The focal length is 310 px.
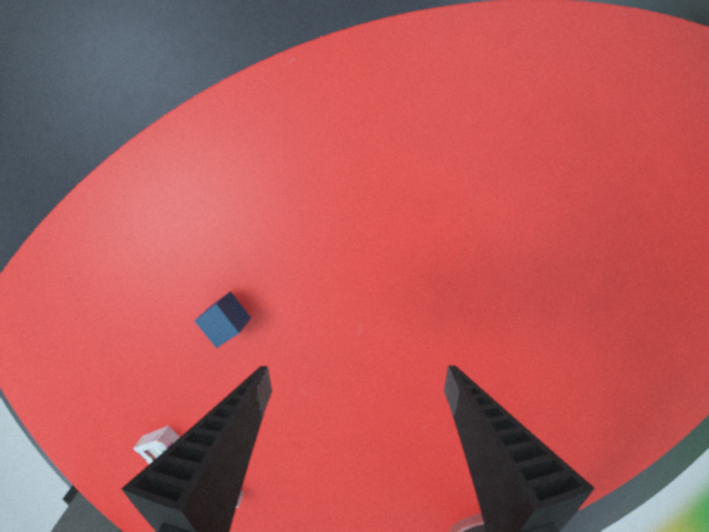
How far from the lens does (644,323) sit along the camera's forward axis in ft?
0.809

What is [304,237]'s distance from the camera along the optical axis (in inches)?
9.14

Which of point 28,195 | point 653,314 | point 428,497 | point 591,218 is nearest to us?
point 591,218

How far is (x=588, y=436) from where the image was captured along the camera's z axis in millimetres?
297

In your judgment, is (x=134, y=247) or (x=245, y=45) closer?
(x=134, y=247)

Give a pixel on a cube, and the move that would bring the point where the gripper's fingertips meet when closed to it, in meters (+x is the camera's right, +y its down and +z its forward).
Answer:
[223, 319], offset (-0.104, -0.014, 0.080)

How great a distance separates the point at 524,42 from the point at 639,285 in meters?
0.276

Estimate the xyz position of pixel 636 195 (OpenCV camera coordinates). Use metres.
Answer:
(0.282, -0.070, 0.209)

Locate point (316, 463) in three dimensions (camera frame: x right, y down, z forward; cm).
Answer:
(-4.5, 23.1, 30.5)

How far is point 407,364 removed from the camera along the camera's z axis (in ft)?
0.856

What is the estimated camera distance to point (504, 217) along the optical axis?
0.730 feet

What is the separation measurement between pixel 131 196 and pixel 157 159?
0.153ft

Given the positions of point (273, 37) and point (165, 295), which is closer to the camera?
point (165, 295)

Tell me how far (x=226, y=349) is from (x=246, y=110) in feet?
0.690

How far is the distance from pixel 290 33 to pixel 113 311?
971 millimetres

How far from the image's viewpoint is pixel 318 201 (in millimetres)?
224

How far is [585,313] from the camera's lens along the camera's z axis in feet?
0.800

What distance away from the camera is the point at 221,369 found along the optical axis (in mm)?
270
